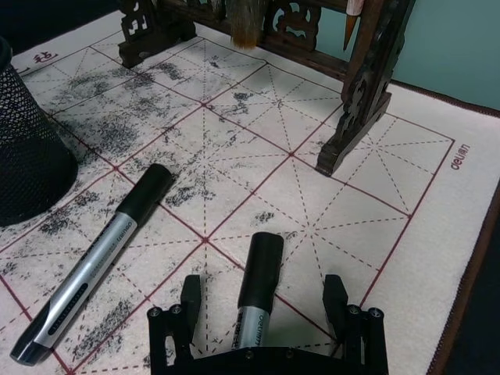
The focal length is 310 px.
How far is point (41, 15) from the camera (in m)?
0.42
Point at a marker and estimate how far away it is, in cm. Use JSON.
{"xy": [35, 343], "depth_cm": 15.5}
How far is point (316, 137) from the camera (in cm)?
26.2
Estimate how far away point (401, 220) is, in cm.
20.9
